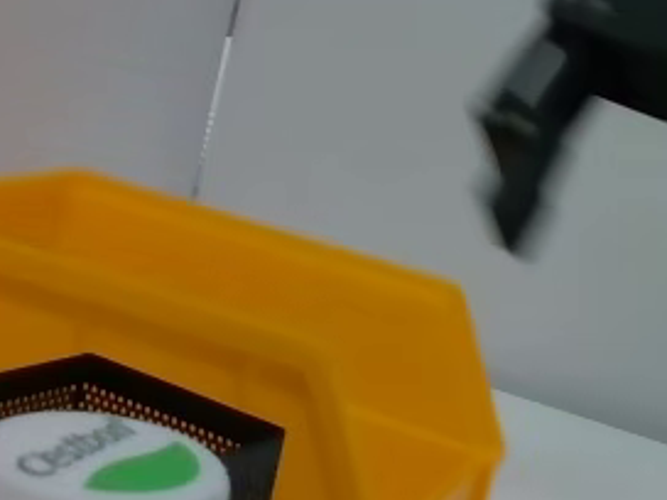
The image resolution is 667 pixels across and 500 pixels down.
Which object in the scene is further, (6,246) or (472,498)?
(472,498)

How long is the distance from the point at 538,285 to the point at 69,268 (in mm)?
472

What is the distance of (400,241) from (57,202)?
34.0 cm

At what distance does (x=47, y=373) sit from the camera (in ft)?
1.446

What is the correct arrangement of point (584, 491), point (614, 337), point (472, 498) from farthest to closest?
point (614, 337) > point (584, 491) > point (472, 498)

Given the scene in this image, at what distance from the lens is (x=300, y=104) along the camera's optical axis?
956mm

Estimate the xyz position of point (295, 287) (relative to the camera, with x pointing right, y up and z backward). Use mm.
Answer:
(-15, -15, -616)

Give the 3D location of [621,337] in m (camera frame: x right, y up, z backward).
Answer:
(0.176, -0.054, -0.906)

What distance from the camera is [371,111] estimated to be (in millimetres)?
941

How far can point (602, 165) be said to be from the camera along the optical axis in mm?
896

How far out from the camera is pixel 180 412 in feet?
1.429

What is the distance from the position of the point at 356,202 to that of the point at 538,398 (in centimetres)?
16.9

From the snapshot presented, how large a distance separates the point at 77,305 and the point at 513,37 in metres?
0.470

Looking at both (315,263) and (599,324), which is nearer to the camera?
(315,263)

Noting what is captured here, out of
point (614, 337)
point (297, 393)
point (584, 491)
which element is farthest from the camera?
point (614, 337)

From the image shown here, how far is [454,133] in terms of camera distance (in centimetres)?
92.4

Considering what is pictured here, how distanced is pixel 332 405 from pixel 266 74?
0.514m

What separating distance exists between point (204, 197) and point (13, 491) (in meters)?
0.818

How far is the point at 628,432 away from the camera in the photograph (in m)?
0.917

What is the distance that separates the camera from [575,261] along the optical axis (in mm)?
909

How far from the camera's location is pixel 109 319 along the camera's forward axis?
1.633 feet

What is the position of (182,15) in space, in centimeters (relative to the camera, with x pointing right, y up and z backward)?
(-9.0, 14.1, -90.3)

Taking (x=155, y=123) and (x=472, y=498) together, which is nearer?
(x=472, y=498)
